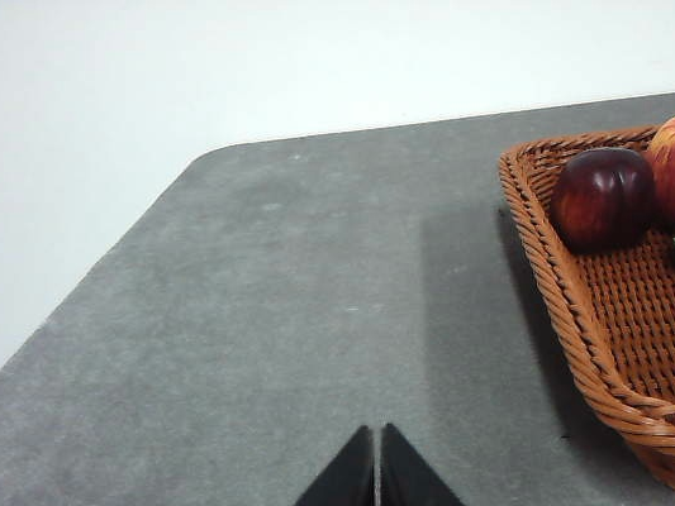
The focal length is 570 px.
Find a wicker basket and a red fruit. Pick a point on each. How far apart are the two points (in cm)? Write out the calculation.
Wicker basket: pixel (626, 309), depth ≈ 32.1 cm
Red fruit: pixel (600, 209), depth ≈ 34.4 cm
Difference in the image plane ≈ 6.0 cm
Depth difference = 34.4 - 32.1 = 2.3 cm
Straight-line distance = sqrt(difference in the image plane^2 + depth difference^2) = sqrt(6.0^2 + 2.3^2) = 6.4 cm
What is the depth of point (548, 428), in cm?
27.0
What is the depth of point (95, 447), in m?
0.300
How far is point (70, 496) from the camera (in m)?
0.274
